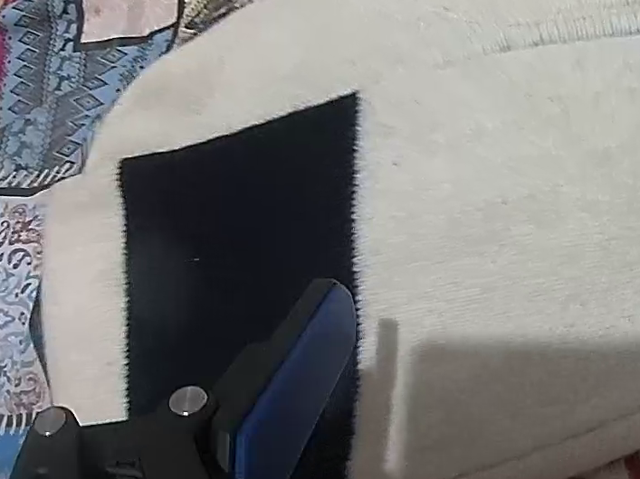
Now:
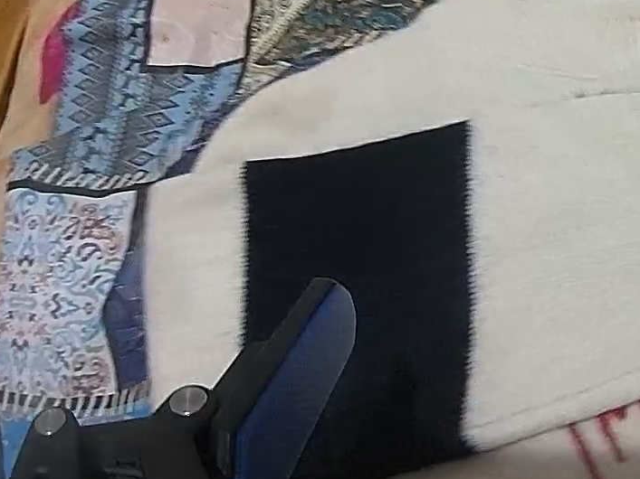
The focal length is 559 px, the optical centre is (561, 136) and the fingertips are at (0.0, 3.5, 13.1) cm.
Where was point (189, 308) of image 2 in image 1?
[79, 332]
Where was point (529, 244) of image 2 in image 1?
[435, 255]
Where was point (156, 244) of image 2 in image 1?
[50, 258]
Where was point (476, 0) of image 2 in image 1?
out of view
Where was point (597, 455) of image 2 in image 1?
out of view
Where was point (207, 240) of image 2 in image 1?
[92, 253]
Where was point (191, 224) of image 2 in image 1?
[79, 234]
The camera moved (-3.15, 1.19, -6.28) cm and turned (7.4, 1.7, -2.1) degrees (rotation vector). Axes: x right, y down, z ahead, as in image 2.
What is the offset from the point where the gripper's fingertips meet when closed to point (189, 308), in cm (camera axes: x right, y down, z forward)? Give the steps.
Match in image 1: (79, 332)
Lens distortion: too large to triangulate
Depth ≈ 18.7 cm
Right of the camera ≈ -15.5 cm
Down from the camera ≈ 7.2 cm
Offset = (right, down, depth) - fingertips = (-15.5, 7.2, 18.7) - (0.0, 3.5, 13.1) = (-15.5, 3.7, 5.6) cm
Between the fingers? no
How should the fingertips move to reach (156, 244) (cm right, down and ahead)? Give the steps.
Match in image 1: (50, 258)
Lens distortion: too large to triangulate
Depth ≈ 20.1 cm
Right of the camera ≈ -18.4 cm
Down from the camera ≈ 4.9 cm
Offset = (right, down, depth) - fingertips = (-18.4, 4.9, 20.1) - (0.0, 3.5, 13.1) = (-18.4, 1.4, 7.0) cm
Between the fingers? no
